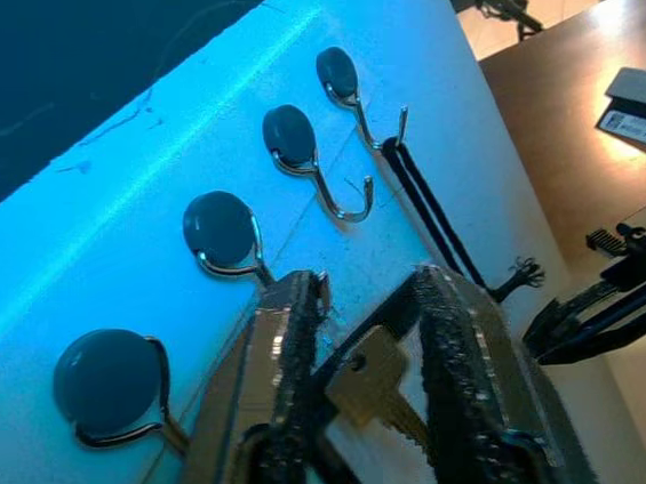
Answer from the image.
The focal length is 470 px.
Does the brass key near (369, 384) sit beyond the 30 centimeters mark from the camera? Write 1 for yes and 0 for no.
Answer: 0
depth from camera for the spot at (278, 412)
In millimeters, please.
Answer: The range from the camera to the spot at (278, 412) is 70 millimeters.
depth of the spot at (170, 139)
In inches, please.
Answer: The spot at (170, 139) appears at a camera distance of 4.3 inches.
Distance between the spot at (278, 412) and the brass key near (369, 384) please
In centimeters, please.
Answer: Measured point to point, the spot at (278, 412) and the brass key near (369, 384) are 6.7 centimeters apart.
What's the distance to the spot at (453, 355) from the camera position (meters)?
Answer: The range from the camera to the spot at (453, 355) is 0.081 meters.
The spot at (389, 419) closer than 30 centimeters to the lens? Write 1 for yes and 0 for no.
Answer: 1
